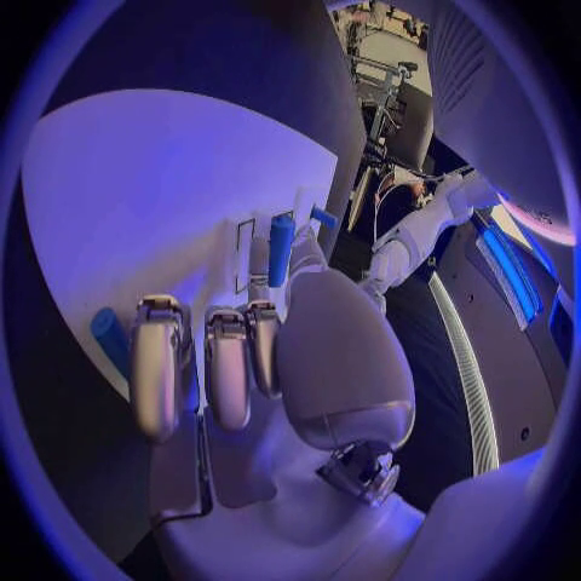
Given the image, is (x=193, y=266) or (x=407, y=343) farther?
(x=407, y=343)

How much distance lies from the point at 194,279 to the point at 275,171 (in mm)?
106

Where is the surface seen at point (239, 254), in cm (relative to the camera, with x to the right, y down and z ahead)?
(-3.9, -2.3, 12.9)

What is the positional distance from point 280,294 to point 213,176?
7.91 inches

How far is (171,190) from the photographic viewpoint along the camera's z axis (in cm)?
6.8

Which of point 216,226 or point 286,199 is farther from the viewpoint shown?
point 286,199

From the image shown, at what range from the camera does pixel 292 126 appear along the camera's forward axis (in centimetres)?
13.0

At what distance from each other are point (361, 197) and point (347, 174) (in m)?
1.36

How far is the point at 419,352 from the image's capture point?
1.21 meters

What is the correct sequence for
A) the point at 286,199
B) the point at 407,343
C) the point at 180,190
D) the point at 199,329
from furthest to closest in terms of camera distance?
the point at 407,343
the point at 286,199
the point at 199,329
the point at 180,190

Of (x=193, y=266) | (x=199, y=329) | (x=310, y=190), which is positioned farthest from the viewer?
(x=310, y=190)

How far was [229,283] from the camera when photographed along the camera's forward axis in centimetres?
14.7

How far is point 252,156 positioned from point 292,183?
0.08 meters

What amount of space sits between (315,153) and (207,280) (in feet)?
0.62

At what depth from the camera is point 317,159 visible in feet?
0.68

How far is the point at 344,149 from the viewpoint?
30.6 cm

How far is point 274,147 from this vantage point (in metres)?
0.12

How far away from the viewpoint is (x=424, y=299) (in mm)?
1842

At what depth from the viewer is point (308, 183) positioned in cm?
20.9

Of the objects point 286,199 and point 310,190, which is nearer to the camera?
point 286,199

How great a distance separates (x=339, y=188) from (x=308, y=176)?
23.8 centimetres

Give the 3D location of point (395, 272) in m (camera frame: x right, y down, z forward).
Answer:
(0.268, -0.033, 0.351)

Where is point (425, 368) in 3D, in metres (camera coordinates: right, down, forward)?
(1.260, 0.577, 1.097)
